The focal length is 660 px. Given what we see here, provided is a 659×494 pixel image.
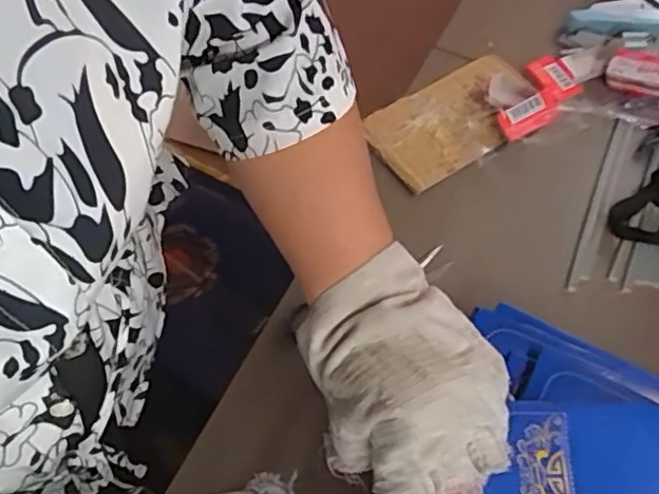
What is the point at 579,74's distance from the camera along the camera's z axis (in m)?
0.693

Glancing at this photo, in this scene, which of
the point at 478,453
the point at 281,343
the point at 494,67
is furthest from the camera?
the point at 494,67

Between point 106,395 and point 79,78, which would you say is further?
point 106,395

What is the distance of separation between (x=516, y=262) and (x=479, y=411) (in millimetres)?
247

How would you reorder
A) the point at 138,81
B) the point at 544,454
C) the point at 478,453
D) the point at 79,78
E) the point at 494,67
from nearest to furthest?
the point at 79,78
the point at 138,81
the point at 478,453
the point at 544,454
the point at 494,67

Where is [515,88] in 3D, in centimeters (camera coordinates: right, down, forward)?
(18.3, -15.7, 67.1)

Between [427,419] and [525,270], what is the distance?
27.4 cm

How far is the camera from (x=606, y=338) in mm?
562

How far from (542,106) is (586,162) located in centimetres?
6.5

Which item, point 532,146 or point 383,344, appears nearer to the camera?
point 383,344

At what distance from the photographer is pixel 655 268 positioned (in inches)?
22.77

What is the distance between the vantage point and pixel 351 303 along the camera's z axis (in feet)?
1.242

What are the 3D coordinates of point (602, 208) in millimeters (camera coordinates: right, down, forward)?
(241, -34, 606)

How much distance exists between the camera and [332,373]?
38.0 centimetres

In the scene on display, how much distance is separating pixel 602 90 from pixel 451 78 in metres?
0.158

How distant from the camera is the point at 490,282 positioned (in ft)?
1.870

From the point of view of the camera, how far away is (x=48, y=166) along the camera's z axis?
207 millimetres

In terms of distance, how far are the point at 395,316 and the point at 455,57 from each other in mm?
405

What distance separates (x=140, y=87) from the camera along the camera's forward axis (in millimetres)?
247

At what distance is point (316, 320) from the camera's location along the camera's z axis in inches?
15.26

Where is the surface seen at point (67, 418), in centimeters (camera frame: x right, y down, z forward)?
(-14.0, 9.2, 34.0)

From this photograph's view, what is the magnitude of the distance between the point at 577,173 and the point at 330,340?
34.4cm

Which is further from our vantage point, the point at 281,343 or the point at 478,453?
the point at 281,343
